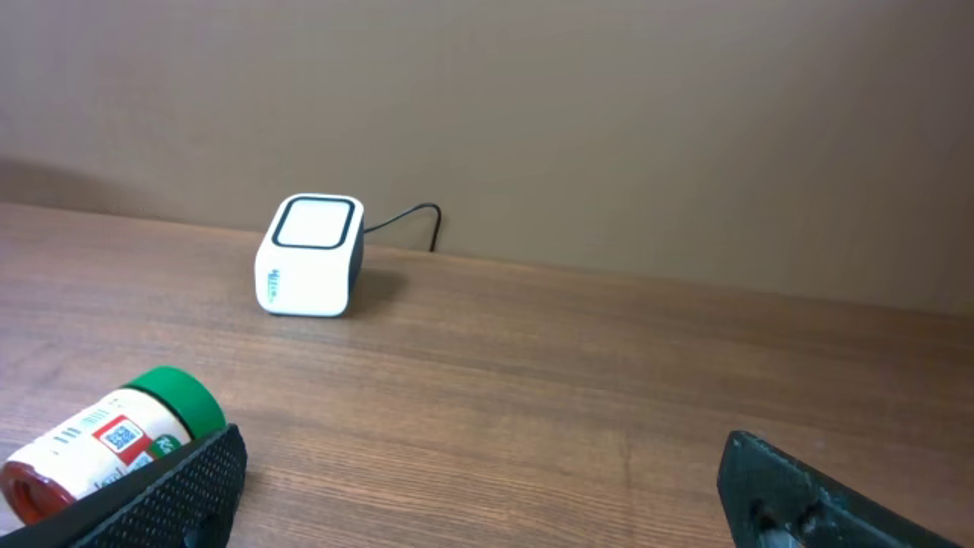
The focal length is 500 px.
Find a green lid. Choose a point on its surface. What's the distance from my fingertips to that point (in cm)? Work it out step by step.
Where the fingertips would meet: pixel (481, 454), depth ≈ 9.5 cm
Green lid: pixel (168, 382), depth ≈ 28.6 cm
Ahead = object depth - fingertip depth = 28.6 - 9.5 = 19.1 cm
Right of the fingertips ≈ -18.3 cm
Down from the fingertips ≈ 3.0 cm
Straight-line distance = sqrt(ahead^2 + right^2 + down^2) = sqrt(19.1^2 + (-18.3)^2 + 3.0^2) = 26.6 cm
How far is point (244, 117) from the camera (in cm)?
60.2
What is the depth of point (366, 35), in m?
0.543
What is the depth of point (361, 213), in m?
0.519
